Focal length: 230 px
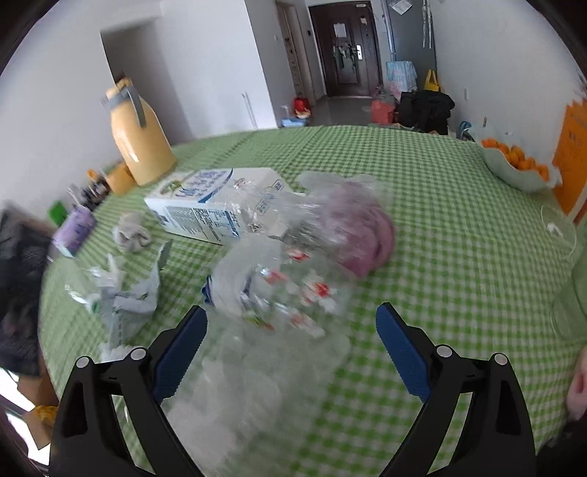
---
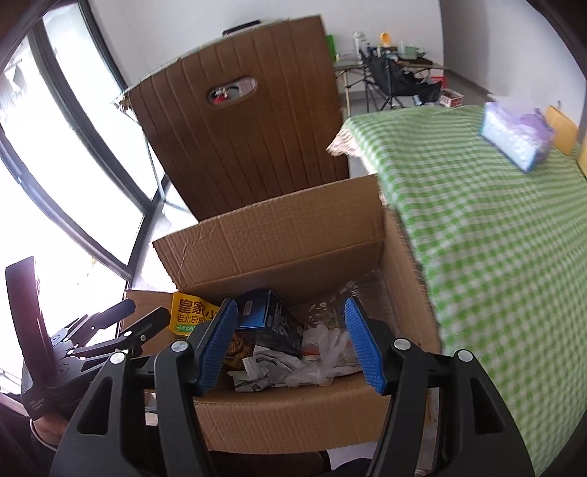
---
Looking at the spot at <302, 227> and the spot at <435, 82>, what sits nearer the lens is the spot at <302, 227>.
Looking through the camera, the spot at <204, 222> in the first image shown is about 26.0cm away.
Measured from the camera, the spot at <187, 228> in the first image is 29.0cm away.
